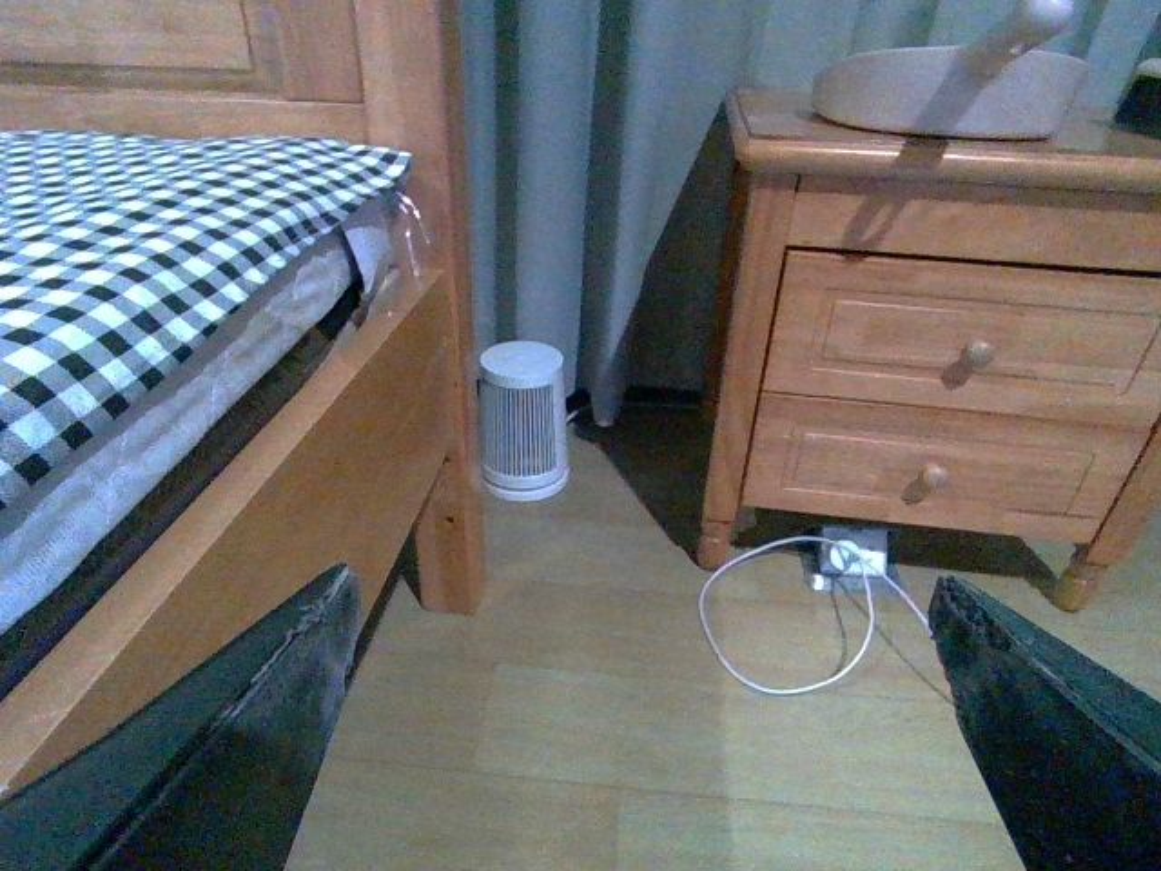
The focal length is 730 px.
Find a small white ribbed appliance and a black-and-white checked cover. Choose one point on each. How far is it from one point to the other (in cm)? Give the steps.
Small white ribbed appliance: at (523, 423), depth ~ 95.5 cm
Black-and-white checked cover: at (147, 218), depth ~ 33.7 cm
Difference across the image ~ 15.1 cm
Depth difference = 95.5 - 33.7 = 61.8 cm
Distance = sqrt(difference across the image**2 + depth difference**2) = sqrt(15.1**2 + 61.8**2) = 63.6 cm
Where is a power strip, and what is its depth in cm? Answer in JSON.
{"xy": [851, 554], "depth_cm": 88.7}
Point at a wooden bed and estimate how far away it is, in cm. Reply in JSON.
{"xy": [292, 492], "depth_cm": 35.6}
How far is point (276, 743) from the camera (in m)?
0.08
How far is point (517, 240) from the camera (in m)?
0.97
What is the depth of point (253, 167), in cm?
43.8
